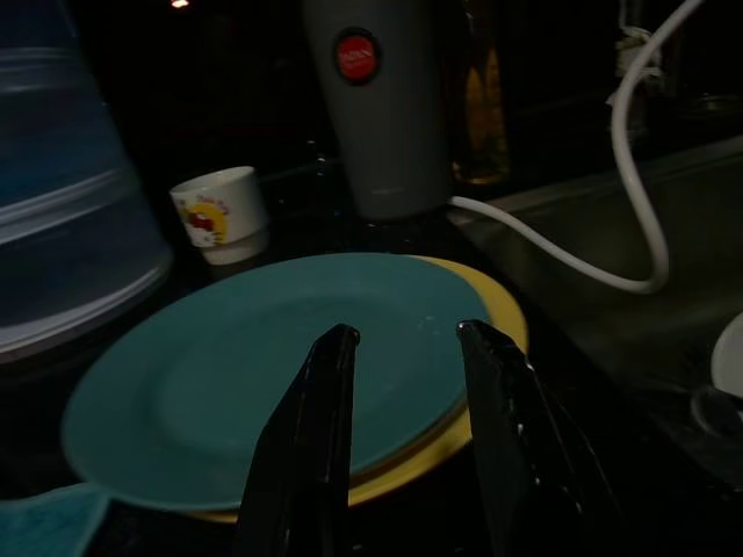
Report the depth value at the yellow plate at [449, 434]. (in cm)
17.5 centimeters
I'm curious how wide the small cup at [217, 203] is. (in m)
0.076 meters
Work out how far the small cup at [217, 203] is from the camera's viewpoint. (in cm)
43.2 centimeters
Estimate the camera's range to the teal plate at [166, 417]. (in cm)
23.3 centimeters
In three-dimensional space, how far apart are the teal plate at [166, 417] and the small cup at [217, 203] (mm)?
245 millimeters
